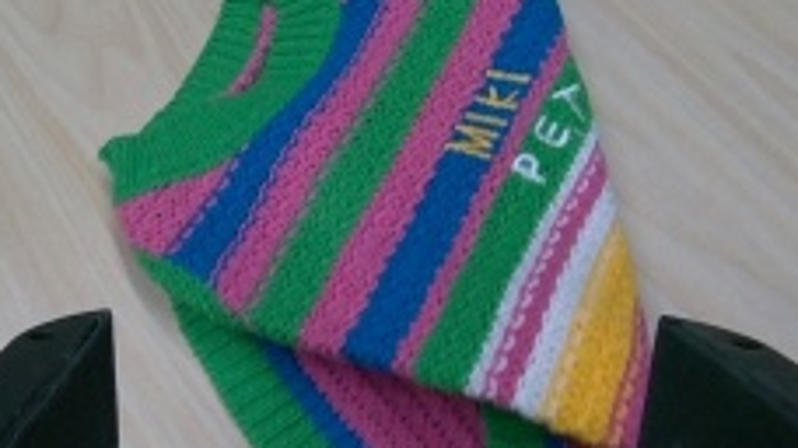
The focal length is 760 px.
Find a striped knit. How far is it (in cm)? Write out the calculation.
Position in the image: (362, 197)
Opposite edges: (206, 366), (618, 229)
Size in the image = √((618 − 206)² + (366 − 229)²) = 434 px
Physical size ≈ 11.7 cm
Depth = focal length × physical size ÷ size in the image = 760 × 11.7 ÷ 434 = 20.5 cm
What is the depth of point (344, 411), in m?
0.21
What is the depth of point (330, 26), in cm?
25.2
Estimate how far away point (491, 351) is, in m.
0.18
